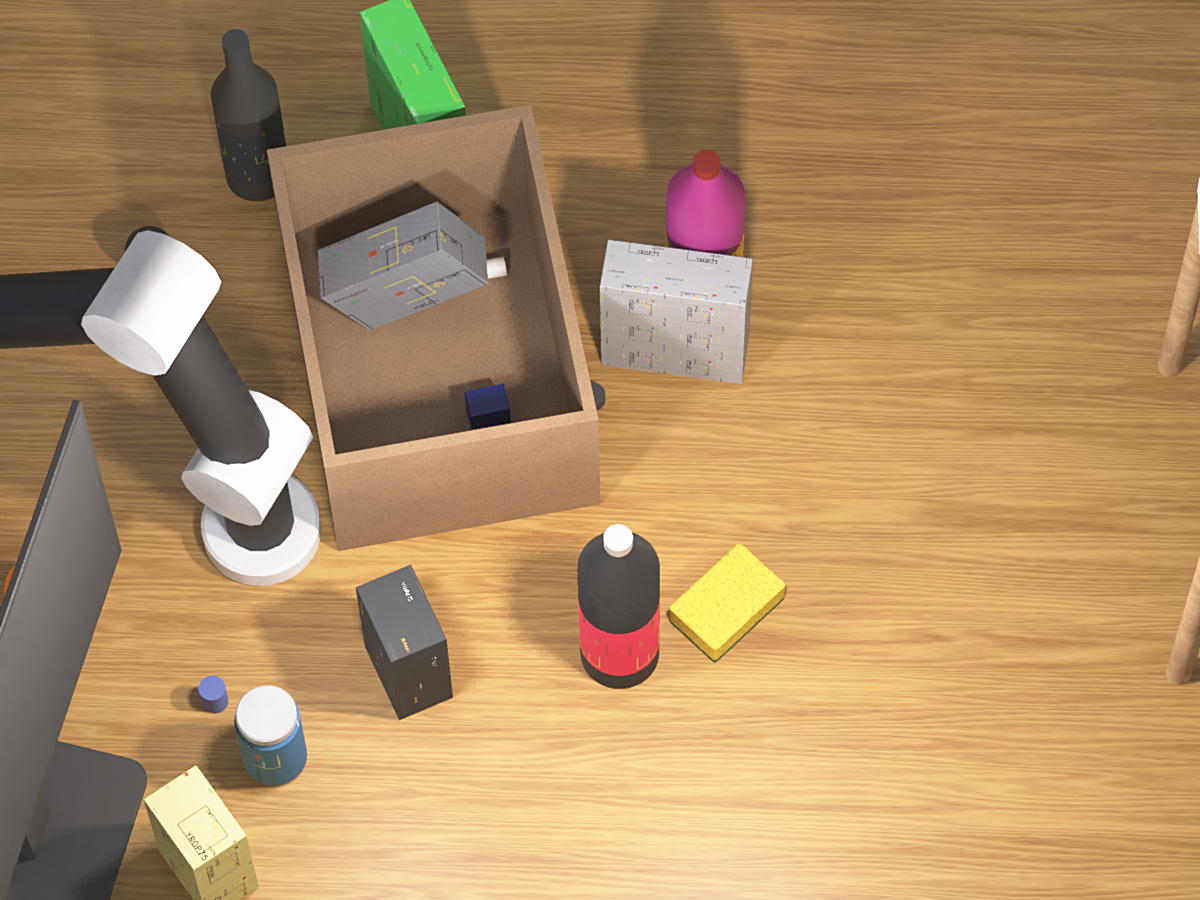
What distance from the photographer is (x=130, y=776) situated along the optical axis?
4.601 meters

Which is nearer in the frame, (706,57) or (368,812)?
(368,812)

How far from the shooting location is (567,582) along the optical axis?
15.438 feet

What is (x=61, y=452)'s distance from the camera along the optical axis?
4.232m

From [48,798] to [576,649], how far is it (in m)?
0.603

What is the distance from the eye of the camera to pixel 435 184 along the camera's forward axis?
4810 millimetres

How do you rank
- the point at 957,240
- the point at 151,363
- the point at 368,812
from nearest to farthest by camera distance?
the point at 151,363 < the point at 368,812 < the point at 957,240

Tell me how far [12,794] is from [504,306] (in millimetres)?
879

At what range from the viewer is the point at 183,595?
4.703m

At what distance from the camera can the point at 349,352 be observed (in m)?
4.828

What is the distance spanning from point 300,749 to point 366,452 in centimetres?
33.1

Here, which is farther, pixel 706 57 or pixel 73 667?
pixel 706 57

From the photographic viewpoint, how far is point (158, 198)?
4.921m

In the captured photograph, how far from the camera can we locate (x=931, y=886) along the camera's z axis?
4.548 m

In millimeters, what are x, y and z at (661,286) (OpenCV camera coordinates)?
(68, -181, 4644)

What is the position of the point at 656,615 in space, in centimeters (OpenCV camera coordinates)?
(6.1, 17.8, 452.9)

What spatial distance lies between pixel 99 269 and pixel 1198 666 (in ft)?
4.241
